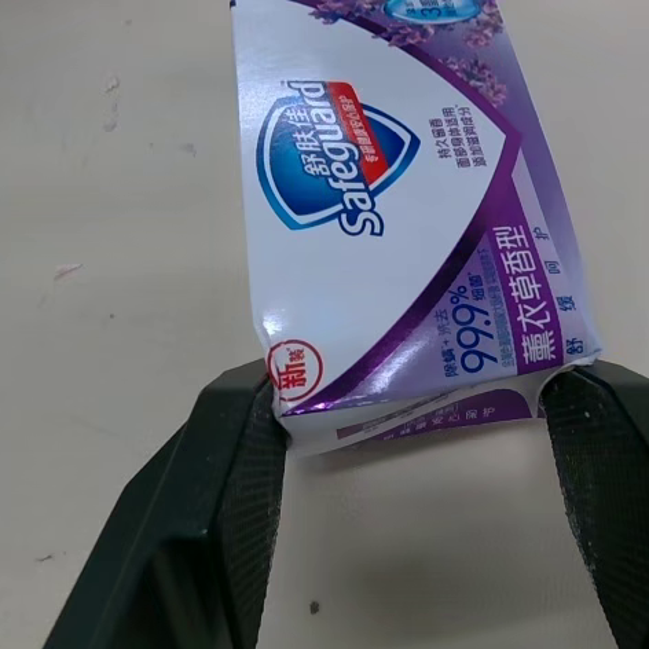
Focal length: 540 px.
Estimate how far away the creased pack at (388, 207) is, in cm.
9.9
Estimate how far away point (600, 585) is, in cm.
8.0
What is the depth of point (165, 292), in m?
0.13
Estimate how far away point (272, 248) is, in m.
0.10
